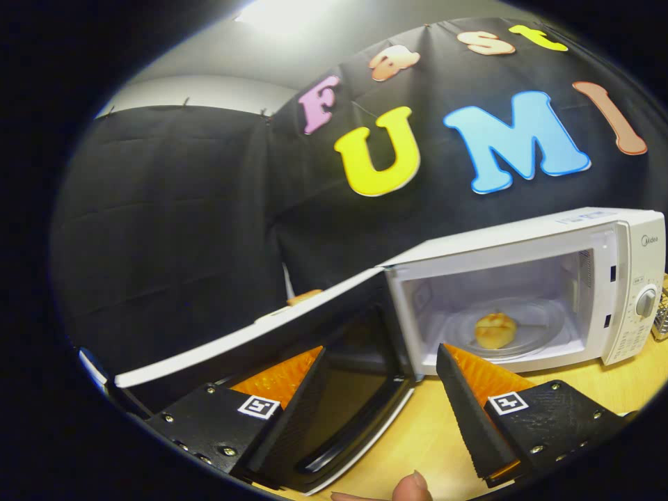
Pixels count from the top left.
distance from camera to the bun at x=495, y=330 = 25.4 centimetres
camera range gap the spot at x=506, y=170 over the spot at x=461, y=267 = 20.3 centimetres
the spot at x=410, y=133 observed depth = 57.7 centimetres
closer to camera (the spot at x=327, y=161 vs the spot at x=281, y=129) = The spot at x=327, y=161
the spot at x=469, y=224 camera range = 50.2 centimetres
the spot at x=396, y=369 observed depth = 26.5 centimetres
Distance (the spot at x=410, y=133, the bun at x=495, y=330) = 63.7 centimetres
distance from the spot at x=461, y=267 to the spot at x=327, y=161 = 75.5 centimetres
